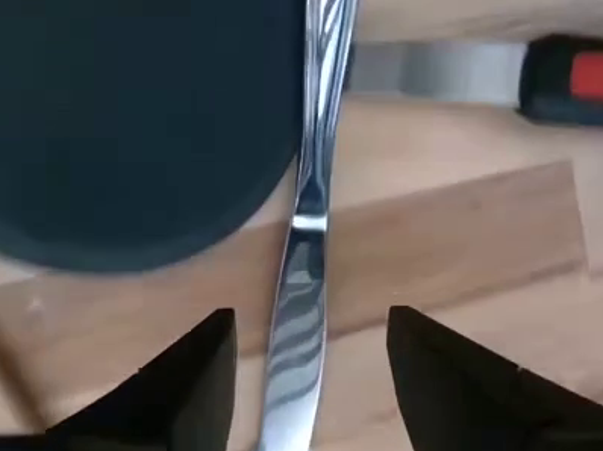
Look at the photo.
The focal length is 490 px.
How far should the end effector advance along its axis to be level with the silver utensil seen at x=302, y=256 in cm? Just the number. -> 5.5
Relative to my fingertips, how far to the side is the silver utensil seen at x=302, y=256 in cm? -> 0.1 left
